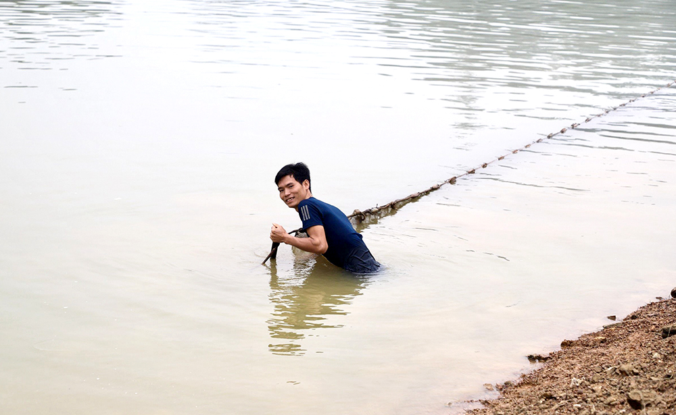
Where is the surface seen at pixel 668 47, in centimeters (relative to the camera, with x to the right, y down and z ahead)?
(944, -457, 2216)

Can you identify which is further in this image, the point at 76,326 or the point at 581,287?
the point at 581,287

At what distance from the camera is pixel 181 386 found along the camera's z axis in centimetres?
432

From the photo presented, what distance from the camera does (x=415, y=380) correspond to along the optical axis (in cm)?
447

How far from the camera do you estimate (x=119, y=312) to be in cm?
525

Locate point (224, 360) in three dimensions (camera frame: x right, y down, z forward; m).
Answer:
(-0.68, 0.92, 4.66)

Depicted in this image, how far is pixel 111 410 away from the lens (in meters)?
4.04

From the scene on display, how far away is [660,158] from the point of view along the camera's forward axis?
1004cm

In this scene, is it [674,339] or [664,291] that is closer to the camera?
[674,339]

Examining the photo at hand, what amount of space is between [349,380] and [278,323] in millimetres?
933

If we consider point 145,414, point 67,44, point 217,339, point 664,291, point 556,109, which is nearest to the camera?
point 145,414

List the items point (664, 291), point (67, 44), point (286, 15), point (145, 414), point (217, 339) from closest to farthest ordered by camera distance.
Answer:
1. point (145, 414)
2. point (217, 339)
3. point (664, 291)
4. point (67, 44)
5. point (286, 15)

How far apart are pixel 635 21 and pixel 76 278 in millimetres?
27854

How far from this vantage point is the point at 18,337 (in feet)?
15.9

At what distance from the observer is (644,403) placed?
10.9ft

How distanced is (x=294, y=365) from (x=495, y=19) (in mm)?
26153

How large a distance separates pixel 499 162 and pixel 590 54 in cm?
1174

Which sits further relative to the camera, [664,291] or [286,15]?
[286,15]

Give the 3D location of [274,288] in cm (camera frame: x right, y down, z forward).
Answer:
(-48, 61, 587)

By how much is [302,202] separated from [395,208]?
2.15m

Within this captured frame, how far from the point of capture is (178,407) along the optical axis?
410cm

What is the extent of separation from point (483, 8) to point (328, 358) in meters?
30.2

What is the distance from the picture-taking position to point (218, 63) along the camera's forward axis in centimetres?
1695
